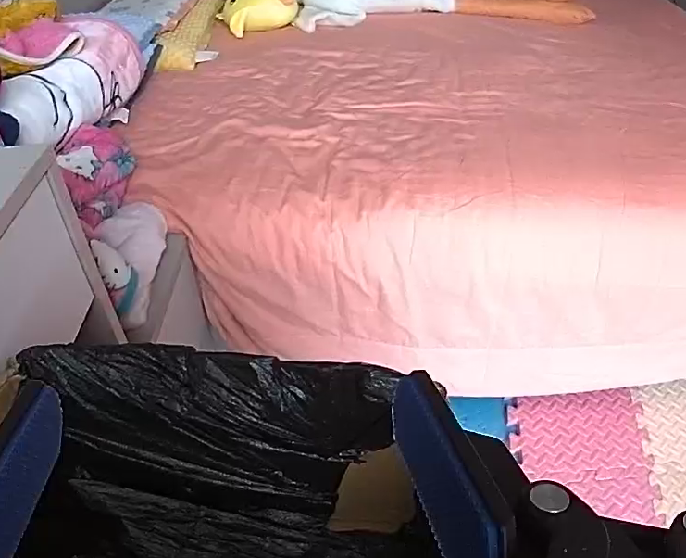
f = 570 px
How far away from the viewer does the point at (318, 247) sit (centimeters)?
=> 85.6
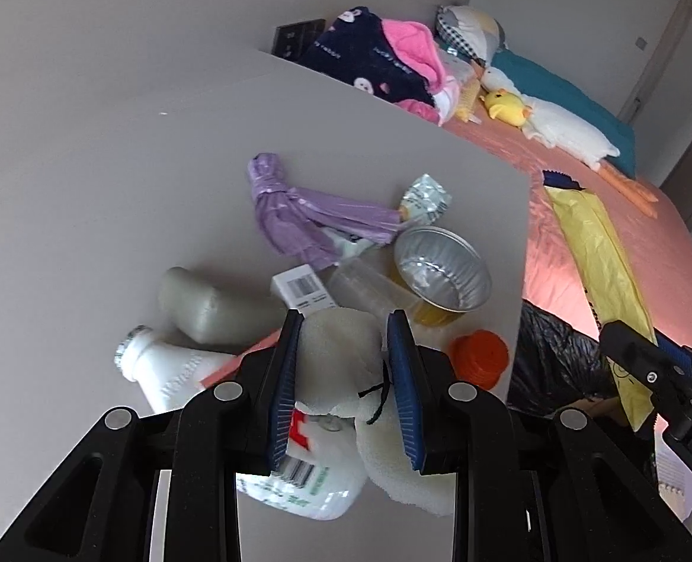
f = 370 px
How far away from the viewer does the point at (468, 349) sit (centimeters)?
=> 23.0
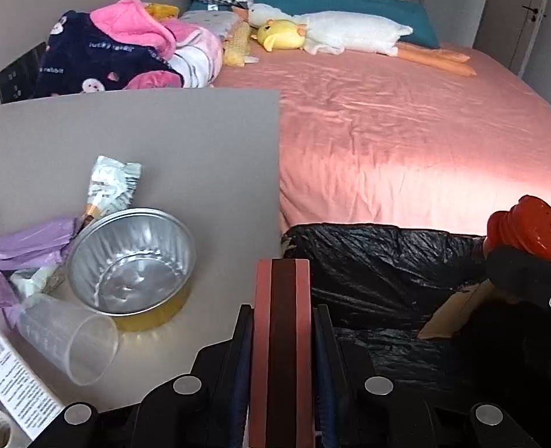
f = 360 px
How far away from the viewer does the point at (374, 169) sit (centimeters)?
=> 86.9
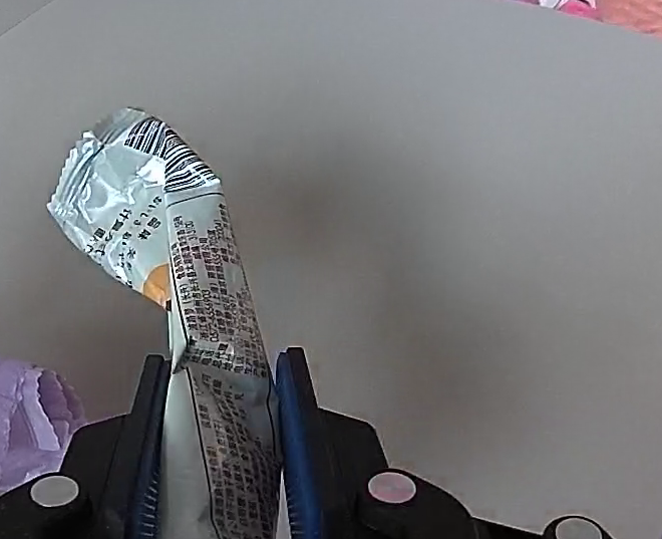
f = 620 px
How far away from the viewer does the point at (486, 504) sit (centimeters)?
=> 16.5
